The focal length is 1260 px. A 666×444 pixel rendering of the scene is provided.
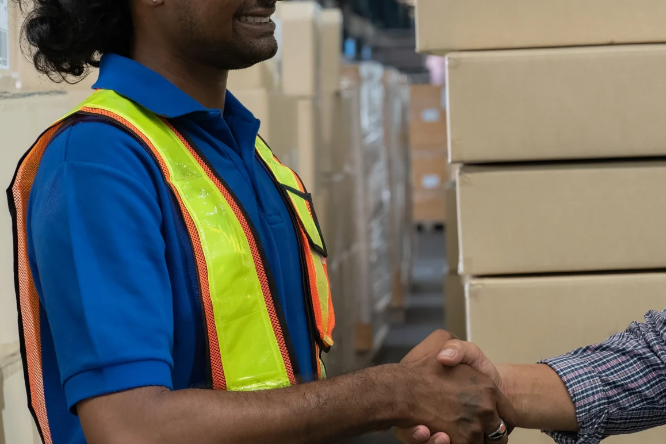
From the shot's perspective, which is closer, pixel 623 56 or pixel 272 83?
pixel 623 56

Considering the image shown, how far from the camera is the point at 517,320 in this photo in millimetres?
2641

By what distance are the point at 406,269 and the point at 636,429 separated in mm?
11016

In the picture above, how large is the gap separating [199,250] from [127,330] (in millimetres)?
159

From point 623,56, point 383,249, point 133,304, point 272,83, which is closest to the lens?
point 133,304

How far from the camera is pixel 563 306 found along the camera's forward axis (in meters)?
2.63

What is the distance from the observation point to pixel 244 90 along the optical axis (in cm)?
459

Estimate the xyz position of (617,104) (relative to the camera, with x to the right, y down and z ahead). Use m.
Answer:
(0.59, -0.25, 2.60)

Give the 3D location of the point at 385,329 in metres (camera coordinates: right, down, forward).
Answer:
(0.40, 0.83, 9.73)

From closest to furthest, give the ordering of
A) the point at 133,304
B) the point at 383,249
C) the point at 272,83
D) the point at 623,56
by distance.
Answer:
the point at 133,304, the point at 623,56, the point at 272,83, the point at 383,249

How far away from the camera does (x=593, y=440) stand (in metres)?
1.89

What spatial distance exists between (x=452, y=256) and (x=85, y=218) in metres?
3.04

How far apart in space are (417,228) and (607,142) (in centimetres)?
1831

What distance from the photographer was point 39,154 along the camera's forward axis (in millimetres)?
1579

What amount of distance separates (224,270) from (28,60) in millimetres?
1964

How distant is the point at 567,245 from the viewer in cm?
263

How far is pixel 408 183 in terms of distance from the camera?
554 inches

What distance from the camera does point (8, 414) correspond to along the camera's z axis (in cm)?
223

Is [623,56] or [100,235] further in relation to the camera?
[623,56]

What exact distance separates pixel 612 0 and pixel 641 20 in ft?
0.25

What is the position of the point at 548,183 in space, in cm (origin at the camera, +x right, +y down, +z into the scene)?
(45, -8, 262)

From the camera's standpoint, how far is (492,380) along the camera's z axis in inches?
75.2

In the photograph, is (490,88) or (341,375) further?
(490,88)
